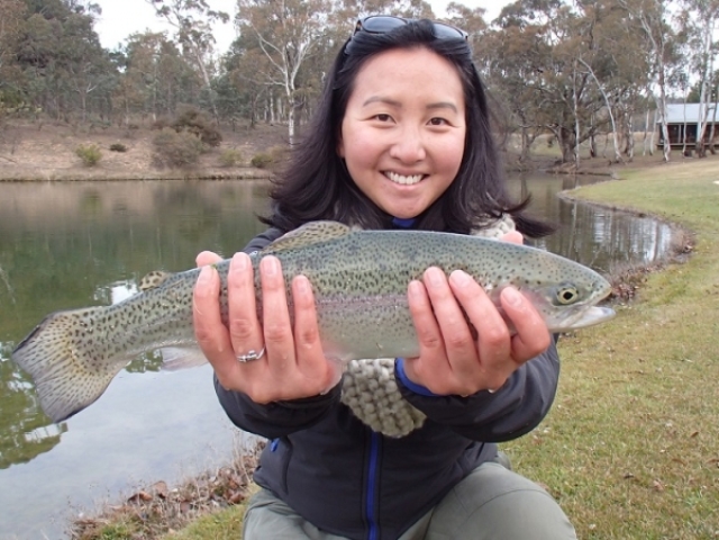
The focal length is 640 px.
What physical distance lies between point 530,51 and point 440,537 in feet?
197

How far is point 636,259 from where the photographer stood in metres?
16.1

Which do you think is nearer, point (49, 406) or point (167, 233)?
point (49, 406)

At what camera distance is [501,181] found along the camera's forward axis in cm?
371

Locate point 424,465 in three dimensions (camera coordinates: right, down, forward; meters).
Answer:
(0.31, 0.95, 3.12)

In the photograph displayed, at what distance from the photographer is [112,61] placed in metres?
72.0

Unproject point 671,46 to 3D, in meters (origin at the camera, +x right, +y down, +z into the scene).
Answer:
(25.58, -18.30, 52.53)

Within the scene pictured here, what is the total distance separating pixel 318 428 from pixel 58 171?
4976cm

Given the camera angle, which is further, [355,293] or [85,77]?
[85,77]

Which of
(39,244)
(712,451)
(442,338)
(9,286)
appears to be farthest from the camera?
(39,244)

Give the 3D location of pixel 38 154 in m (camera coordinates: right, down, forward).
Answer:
(-24.97, -8.97, 49.84)

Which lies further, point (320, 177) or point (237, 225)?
point (237, 225)

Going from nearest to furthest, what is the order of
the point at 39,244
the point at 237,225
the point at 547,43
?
the point at 39,244 → the point at 237,225 → the point at 547,43

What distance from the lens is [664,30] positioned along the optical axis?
51.1m

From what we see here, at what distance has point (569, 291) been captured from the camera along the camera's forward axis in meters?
2.68

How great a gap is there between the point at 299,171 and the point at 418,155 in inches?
30.8

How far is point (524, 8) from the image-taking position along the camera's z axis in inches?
2329

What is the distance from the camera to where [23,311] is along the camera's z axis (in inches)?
470

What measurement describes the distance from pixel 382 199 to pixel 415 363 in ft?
3.32

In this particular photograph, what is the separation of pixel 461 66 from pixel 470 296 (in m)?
1.53

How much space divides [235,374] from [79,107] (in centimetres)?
7014

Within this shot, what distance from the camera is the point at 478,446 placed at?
3.43 meters

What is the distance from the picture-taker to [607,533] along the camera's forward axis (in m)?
4.24
